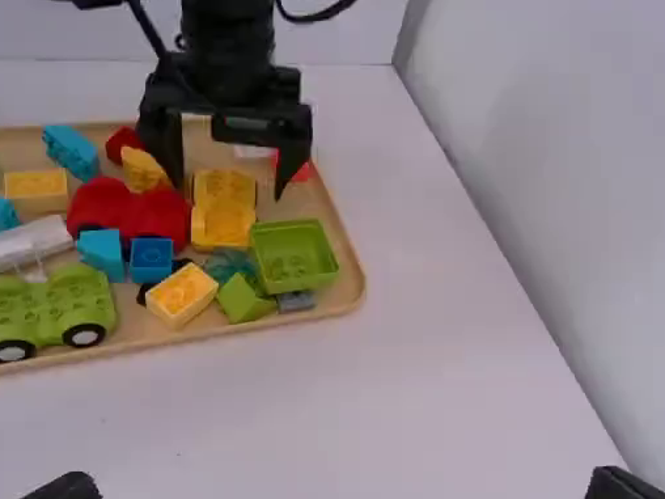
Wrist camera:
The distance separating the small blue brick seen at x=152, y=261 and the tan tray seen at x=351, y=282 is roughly 17.4cm.
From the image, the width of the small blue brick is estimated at 3.6cm.
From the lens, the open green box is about 44.3cm away.
